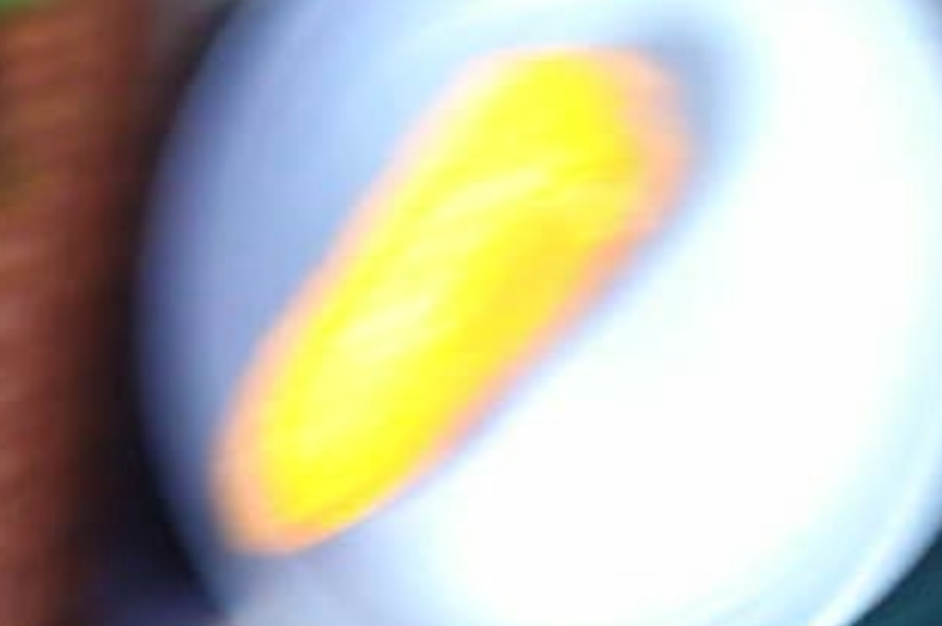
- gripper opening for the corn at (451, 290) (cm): 4.7
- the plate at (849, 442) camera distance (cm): 28.0
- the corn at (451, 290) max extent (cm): 13.9
